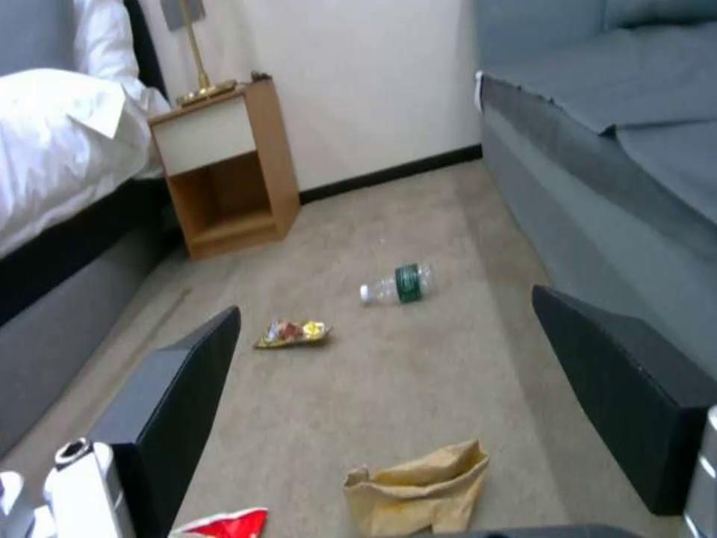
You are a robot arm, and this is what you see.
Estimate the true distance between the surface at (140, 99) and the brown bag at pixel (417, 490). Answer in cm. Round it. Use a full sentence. The straight-line distance between the surface at (140, 99) and the brown bag at pixel (417, 490) is 149 cm.
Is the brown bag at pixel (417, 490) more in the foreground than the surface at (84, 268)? yes
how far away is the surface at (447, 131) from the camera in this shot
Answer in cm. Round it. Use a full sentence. The camera sees the surface at (447, 131) at a depth of 155 cm.
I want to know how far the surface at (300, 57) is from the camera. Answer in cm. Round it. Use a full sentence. Relative to the camera, the surface at (300, 57) sits at a depth of 152 cm.
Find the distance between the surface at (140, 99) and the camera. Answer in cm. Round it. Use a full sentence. From the viewpoint of this photo, the surface at (140, 99) is 142 cm away.
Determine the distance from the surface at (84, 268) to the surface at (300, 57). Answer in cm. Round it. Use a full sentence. The straight-line distance between the surface at (84, 268) and the surface at (300, 57) is 97 cm.
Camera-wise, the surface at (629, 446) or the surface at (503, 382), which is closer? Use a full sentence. Checking the surface at (629, 446) against the surface at (503, 382), the one with less depth is the surface at (629, 446).
